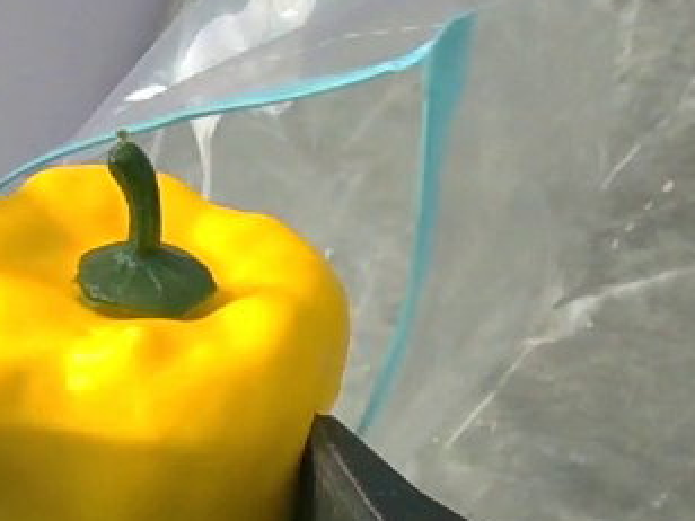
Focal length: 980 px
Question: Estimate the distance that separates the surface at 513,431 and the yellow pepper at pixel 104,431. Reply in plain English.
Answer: That's roughly 33.7 cm.

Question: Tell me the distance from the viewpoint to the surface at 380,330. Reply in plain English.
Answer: Depth: 49.3 cm.

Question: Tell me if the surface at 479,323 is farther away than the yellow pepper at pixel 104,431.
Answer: yes

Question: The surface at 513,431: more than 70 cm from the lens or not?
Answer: no

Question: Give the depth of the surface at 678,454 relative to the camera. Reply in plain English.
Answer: 39.2 cm.

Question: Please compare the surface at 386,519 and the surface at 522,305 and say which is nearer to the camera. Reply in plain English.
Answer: The surface at 386,519, I think.

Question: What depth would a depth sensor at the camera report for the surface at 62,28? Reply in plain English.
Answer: That's 67.4 cm.

